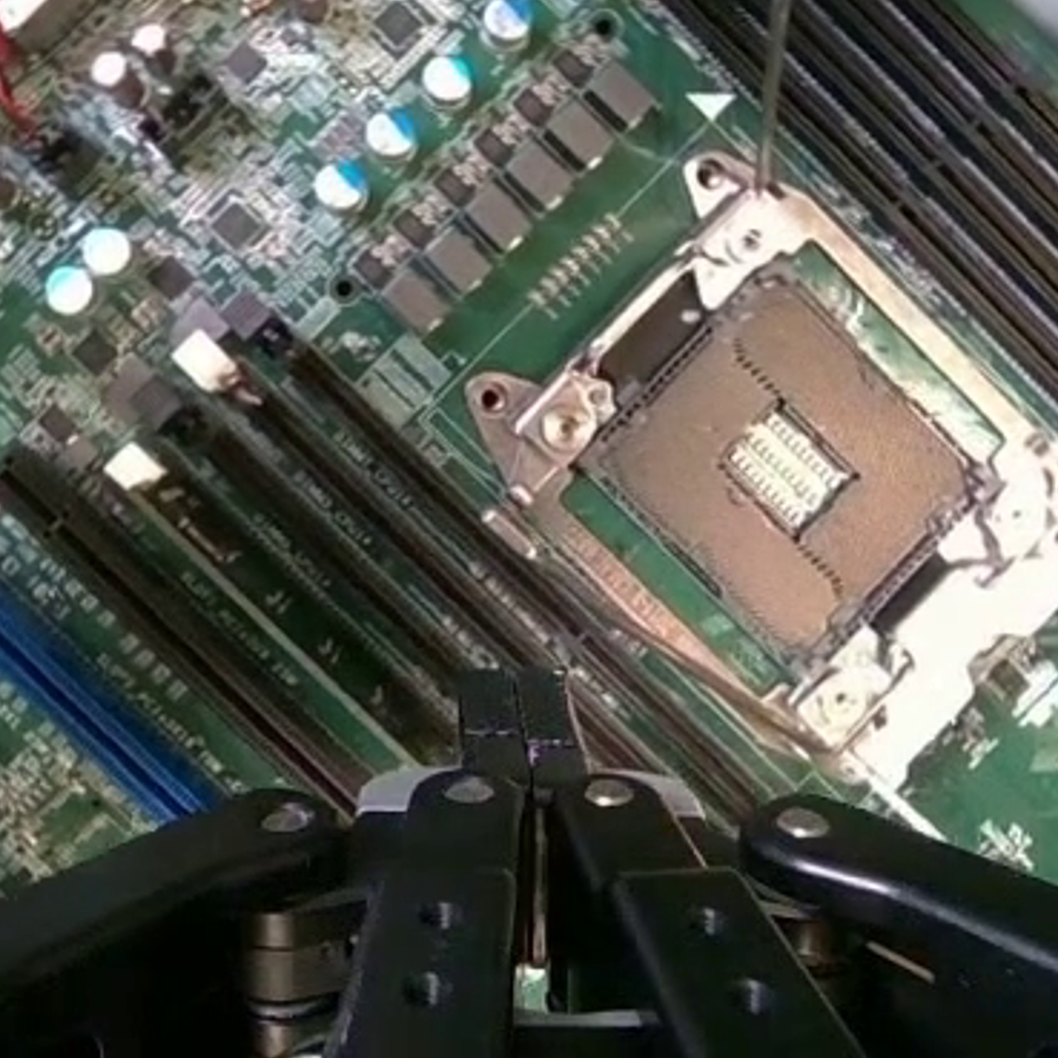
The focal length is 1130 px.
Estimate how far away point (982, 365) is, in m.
0.21
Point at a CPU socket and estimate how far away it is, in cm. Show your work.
Location: (761, 442)
Endpoints: (631, 639), (928, 316)
Apparent span = sqrt((928 - 631)^2 + (639 - 316)^2) = 439 px
True span: about 8.0 cm
Distance = focal length * true span / apparent span = 1130 * 8.0 / 439 = 20.6 cm
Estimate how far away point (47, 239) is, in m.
0.20
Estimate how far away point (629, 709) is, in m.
0.20
